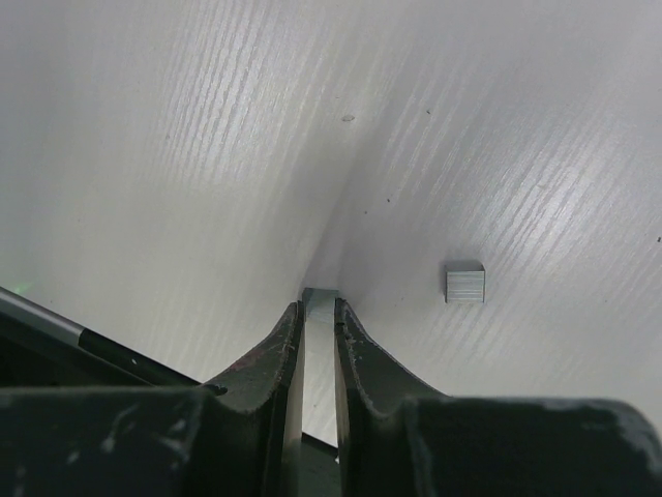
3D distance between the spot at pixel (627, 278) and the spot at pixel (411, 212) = 7.2 cm
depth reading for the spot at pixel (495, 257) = 13.4 cm
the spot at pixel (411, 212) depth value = 13.3 cm
